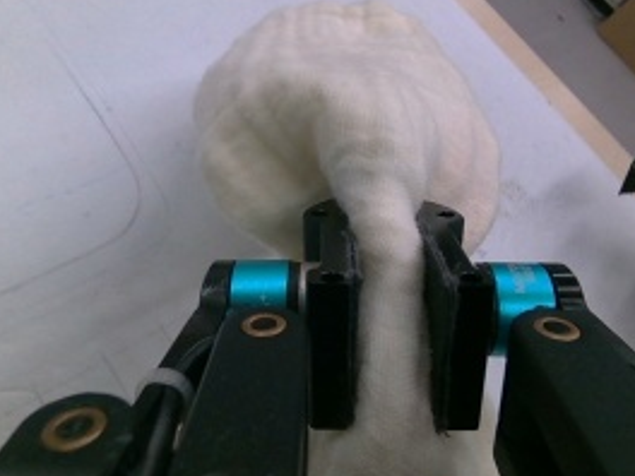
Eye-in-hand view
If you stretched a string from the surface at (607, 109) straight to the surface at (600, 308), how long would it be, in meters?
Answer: 2.231m
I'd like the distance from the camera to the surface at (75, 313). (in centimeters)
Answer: 16.0cm
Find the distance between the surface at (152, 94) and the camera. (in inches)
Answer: 8.6in
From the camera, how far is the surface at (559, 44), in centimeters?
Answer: 229.7cm
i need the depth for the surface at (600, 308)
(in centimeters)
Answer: 29.1cm
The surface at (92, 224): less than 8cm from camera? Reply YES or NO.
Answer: NO
